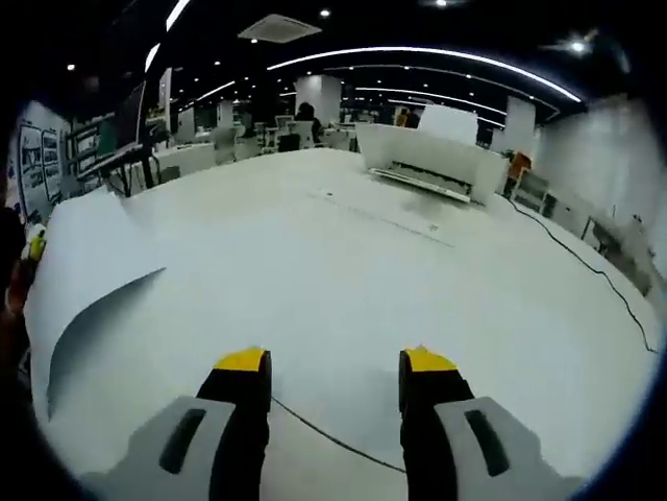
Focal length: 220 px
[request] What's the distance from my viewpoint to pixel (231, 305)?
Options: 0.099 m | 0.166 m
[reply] 0.166 m
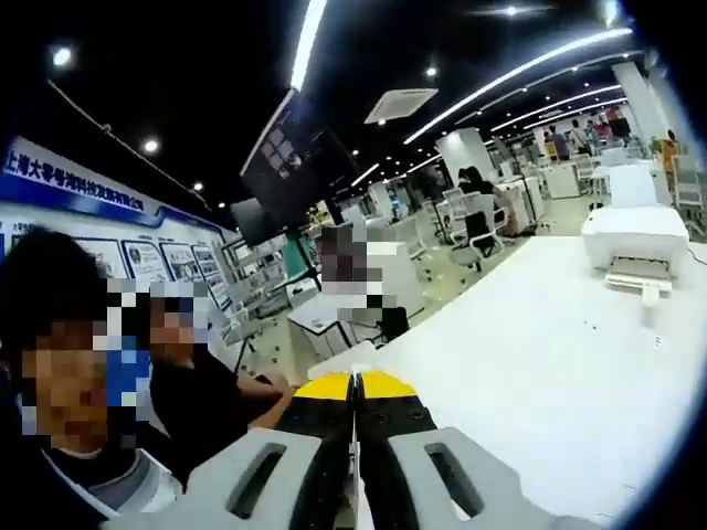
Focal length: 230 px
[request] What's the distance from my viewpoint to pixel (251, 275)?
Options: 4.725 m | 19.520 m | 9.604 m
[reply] 4.725 m
